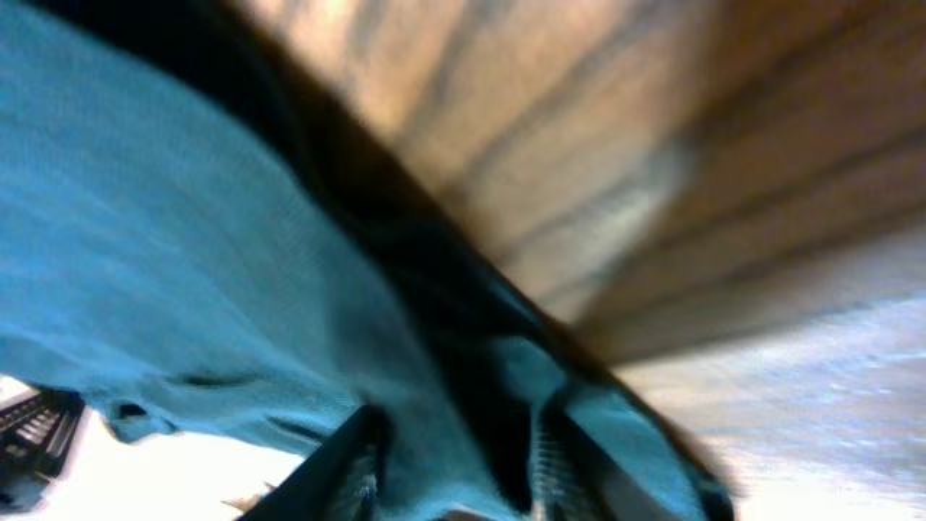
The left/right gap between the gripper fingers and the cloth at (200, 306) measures 5.6 cm to the left.
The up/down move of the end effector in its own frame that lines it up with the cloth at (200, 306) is 2.0 cm up.
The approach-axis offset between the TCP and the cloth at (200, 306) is 1.5 cm.
